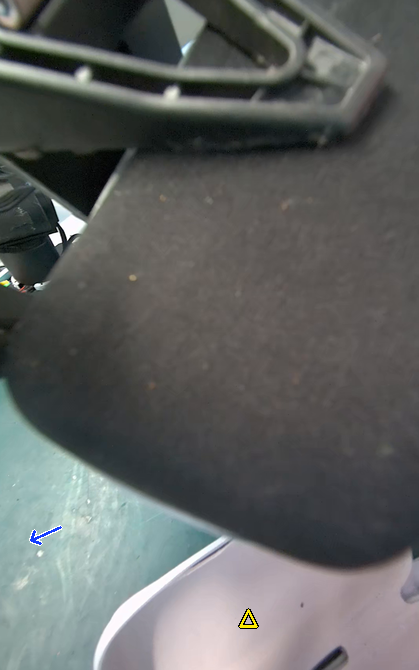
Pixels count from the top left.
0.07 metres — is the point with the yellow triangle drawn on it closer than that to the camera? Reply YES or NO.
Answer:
NO.
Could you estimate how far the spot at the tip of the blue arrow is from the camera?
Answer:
I'd estimate 0.205 metres.
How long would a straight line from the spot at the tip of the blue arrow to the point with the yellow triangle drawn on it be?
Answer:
That's roughly 0.147 metres.
